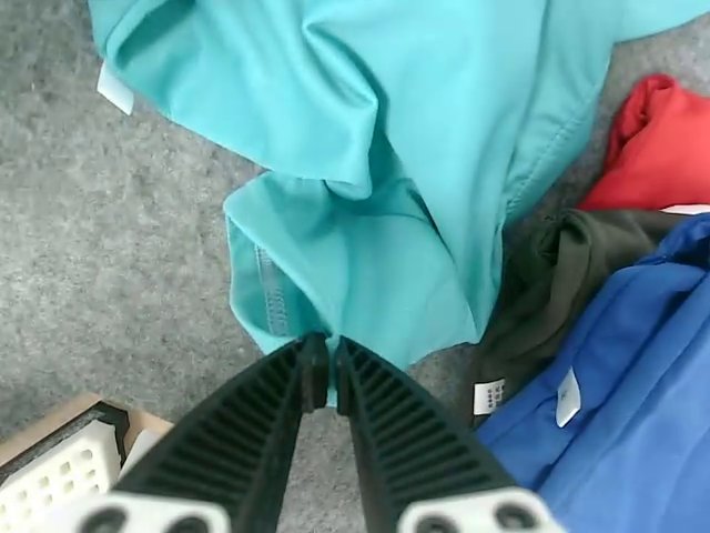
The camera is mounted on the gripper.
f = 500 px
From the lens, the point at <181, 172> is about 205 millimeters away.
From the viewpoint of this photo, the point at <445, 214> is 180 millimeters away.
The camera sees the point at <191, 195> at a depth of 208 millimeters.
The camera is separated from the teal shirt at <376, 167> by 192 millimeters.
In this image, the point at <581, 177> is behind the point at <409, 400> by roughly 127 millimeters.
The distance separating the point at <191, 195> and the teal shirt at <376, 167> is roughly 79 millimeters.
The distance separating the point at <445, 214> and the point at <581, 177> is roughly 92 millimeters.
